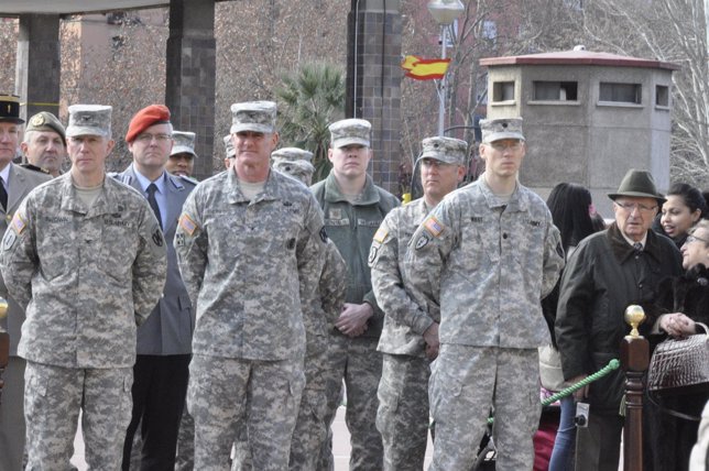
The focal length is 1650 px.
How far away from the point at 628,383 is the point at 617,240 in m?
1.09

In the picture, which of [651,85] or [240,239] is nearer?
[240,239]

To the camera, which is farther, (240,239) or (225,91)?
(225,91)

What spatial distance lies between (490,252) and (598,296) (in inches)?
38.5

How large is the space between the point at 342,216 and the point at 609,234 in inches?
62.7

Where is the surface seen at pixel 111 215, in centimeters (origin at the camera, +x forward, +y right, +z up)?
(820, -121, 10)

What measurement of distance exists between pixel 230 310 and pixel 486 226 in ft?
4.59

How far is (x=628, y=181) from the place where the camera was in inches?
368

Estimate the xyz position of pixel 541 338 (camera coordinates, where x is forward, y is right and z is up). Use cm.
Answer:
(846, 96, -53)

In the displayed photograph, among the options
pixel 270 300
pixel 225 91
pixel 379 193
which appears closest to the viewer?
pixel 270 300

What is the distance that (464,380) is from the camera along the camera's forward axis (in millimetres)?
8352

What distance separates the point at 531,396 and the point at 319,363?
4.69 ft

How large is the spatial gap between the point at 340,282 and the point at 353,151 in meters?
1.02

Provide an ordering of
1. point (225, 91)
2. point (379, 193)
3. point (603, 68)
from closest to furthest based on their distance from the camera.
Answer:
point (379, 193) → point (603, 68) → point (225, 91)

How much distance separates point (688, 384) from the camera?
8430 millimetres

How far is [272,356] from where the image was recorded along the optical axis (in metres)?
8.23

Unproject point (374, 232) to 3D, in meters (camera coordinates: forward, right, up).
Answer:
(9.82, 0.12, 0.02)

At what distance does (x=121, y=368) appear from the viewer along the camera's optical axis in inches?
320

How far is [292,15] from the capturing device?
141 ft

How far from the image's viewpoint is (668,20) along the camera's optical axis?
42625mm

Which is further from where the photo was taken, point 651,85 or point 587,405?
point 651,85

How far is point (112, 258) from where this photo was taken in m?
8.16

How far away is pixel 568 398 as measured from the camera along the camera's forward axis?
31.0 ft
